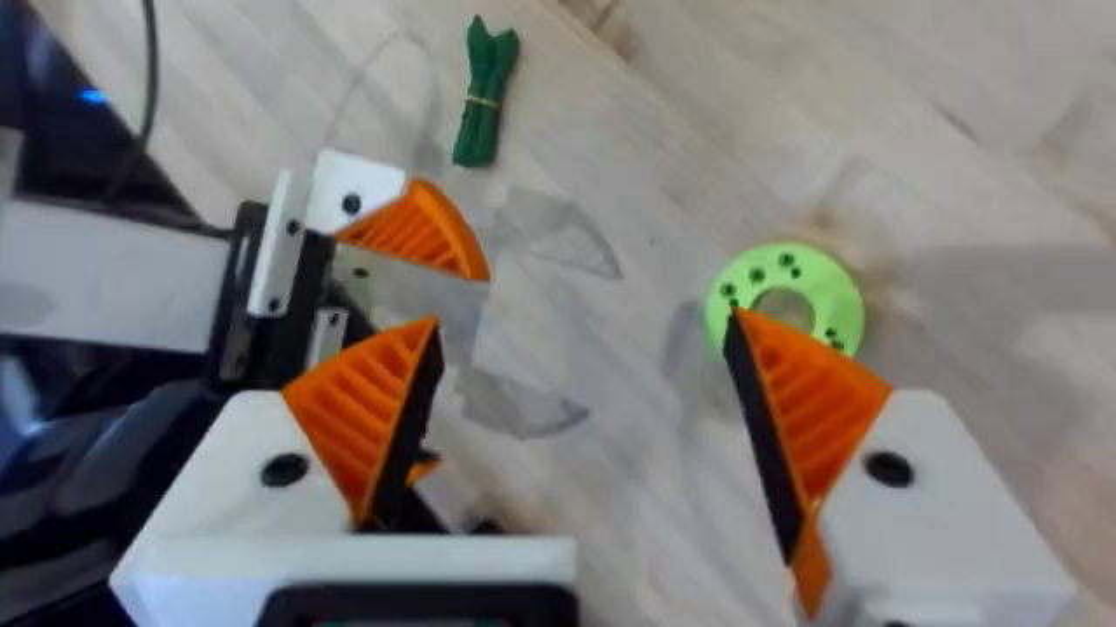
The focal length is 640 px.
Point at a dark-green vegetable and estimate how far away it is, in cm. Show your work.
Position in the image: (485, 87)
Edge pixels: (477, 167), (493, 36)
Span in pixels = sqrt((493 - 477)^2 + (167 - 36)^2) = 132 px
Real span: about 8.9 cm
Depth = focal length * real span / span in pixels = 640 * 8.9 / 132 = 43.2 cm
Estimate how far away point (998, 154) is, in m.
0.343
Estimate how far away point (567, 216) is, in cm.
44.7
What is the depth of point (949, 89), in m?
0.350
